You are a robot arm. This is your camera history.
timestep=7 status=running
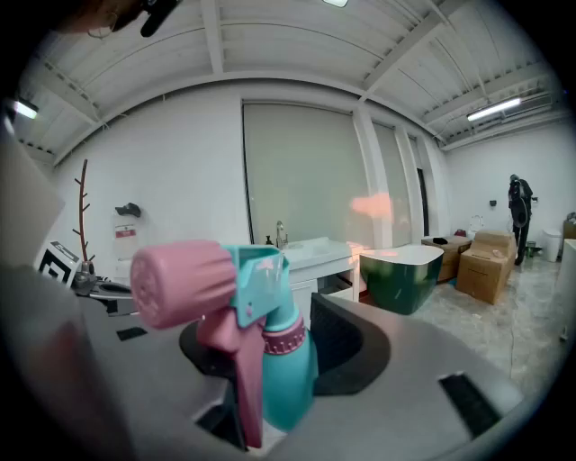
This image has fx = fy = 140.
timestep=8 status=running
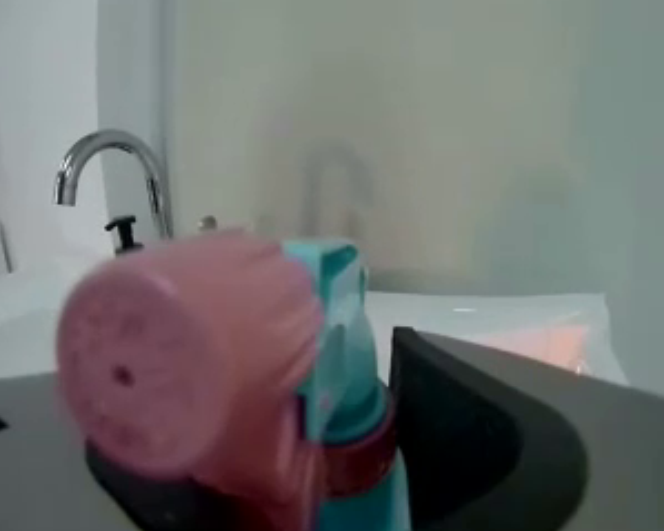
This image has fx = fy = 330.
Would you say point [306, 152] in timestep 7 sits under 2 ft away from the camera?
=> no
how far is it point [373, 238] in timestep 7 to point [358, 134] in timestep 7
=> 5.1 ft
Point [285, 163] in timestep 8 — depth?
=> 1.8 ft
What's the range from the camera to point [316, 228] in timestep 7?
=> 4.9 ft
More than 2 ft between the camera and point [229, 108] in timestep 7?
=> yes
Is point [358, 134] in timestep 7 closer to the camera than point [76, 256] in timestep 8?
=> no
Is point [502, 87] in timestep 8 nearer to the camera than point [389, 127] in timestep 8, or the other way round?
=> point [502, 87] in timestep 8
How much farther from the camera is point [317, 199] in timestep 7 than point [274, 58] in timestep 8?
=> 3.4 ft
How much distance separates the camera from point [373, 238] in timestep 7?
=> 5.6 ft
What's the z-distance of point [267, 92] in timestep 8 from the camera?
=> 1.7 ft
